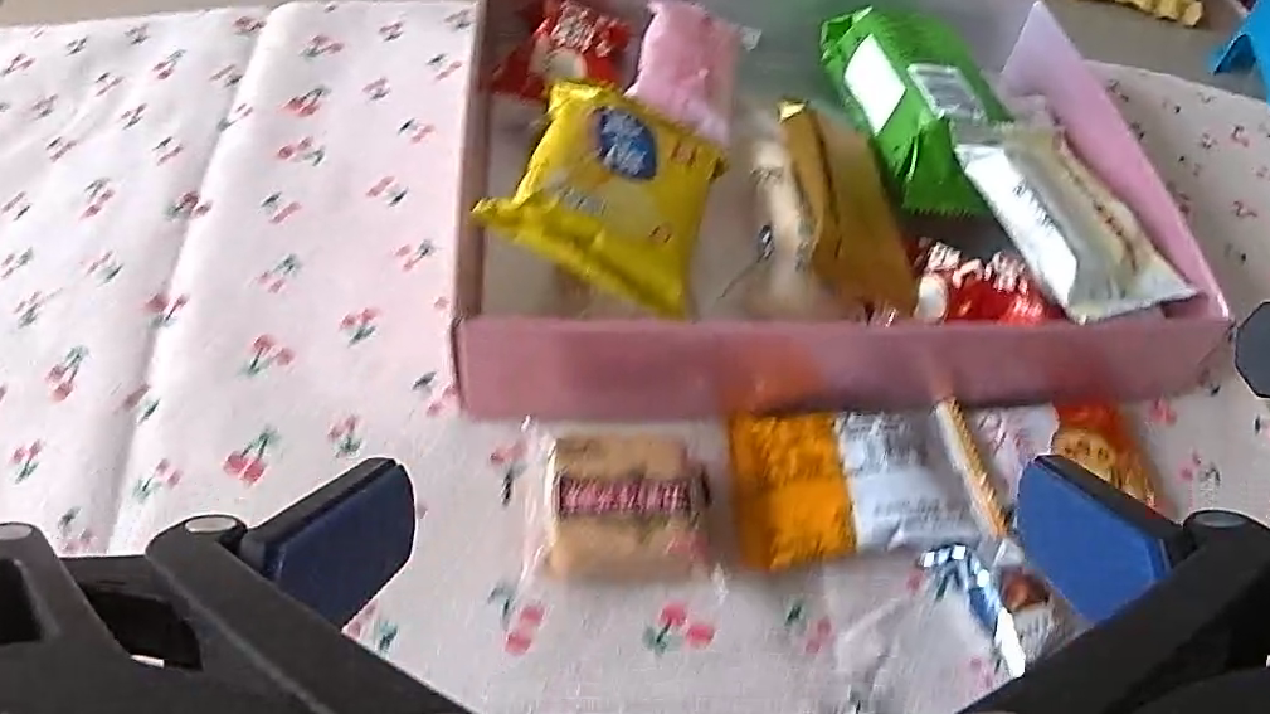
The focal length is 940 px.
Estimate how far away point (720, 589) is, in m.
0.24
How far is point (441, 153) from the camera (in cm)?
33.4
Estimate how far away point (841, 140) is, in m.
0.33
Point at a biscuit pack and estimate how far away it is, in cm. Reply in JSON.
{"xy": [621, 504], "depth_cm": 22.8}
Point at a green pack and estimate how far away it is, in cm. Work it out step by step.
Position in the image: (906, 103)
Edges: (871, 136), (982, 75)
Size in the image = √((982 - 871)² + (136 - 75)²) = 127 px
Actual size ≈ 4.9 cm
Depth = focal length · actual size / size in the image = 940 · 4.9 / 127 = 36.3 cm
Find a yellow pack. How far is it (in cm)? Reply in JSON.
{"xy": [602, 192], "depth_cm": 26.0}
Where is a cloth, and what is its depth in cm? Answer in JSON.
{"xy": [93, 275], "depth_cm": 26.7}
